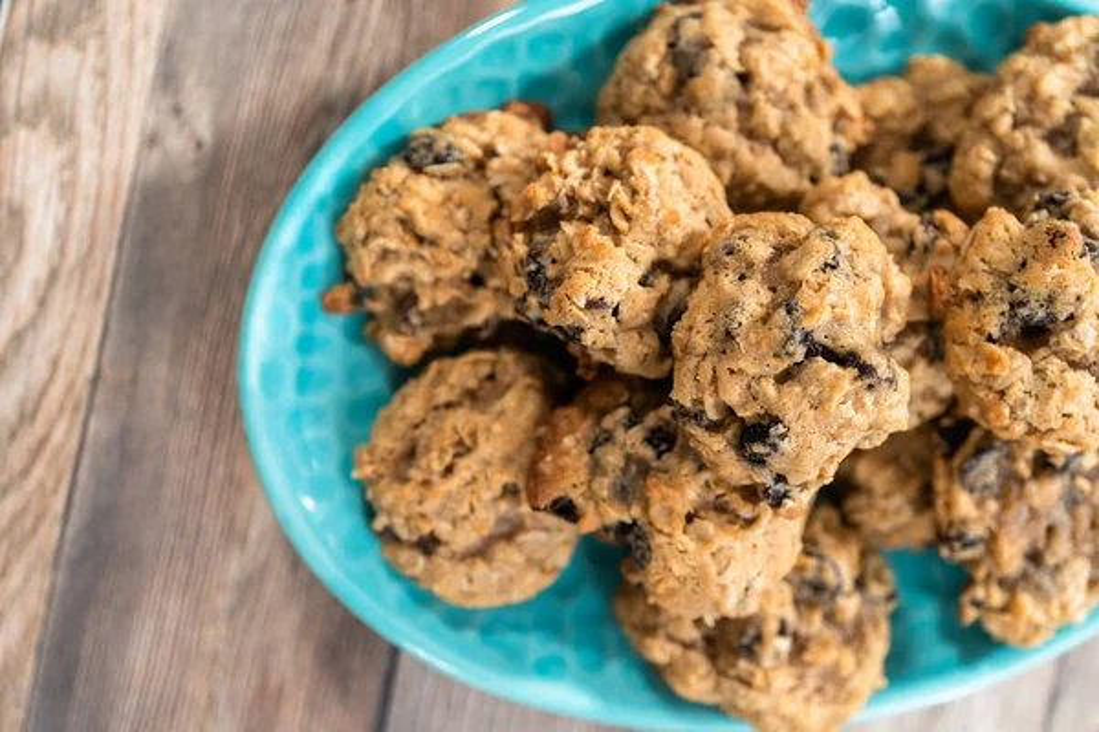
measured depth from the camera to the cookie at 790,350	27.5 cm
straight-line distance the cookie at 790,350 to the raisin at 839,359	1.1 cm
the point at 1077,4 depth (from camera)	33.8 cm
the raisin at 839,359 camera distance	27.9 cm
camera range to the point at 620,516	31.3 cm
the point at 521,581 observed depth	34.4 cm
